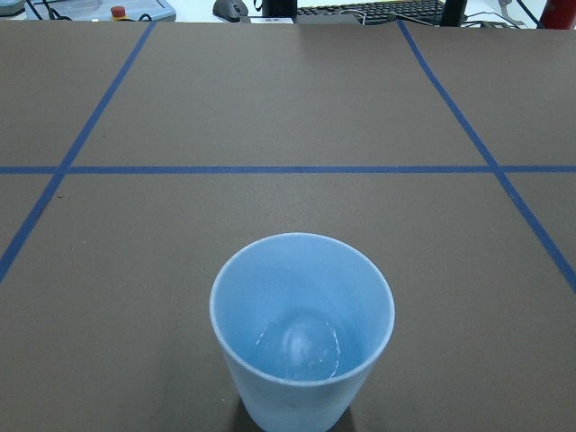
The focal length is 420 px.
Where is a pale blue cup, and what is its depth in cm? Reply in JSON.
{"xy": [302, 306], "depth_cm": 24.4}
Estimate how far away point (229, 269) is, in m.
0.191
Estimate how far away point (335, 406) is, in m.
0.180
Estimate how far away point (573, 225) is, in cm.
33.9
